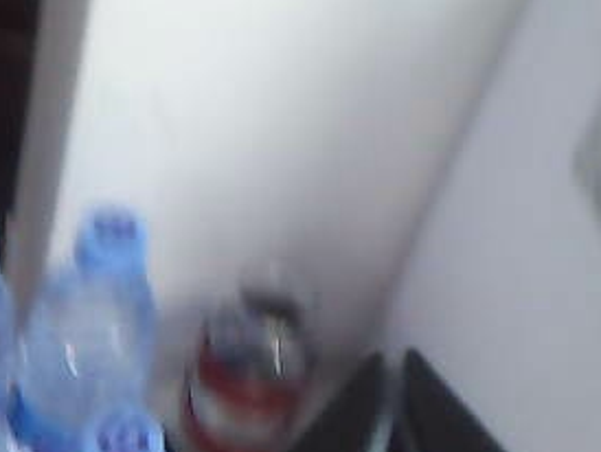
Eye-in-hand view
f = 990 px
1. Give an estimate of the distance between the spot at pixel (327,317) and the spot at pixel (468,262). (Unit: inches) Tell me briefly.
Looks like 6 in.
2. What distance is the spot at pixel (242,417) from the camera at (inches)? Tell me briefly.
Approximately 22 in.
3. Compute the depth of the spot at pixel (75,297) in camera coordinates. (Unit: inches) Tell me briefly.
20 in from the camera.
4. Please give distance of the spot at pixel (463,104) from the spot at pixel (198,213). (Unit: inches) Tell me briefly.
Around 6 in, point to point.
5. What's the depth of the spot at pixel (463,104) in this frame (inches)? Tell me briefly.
Looks like 21 in.
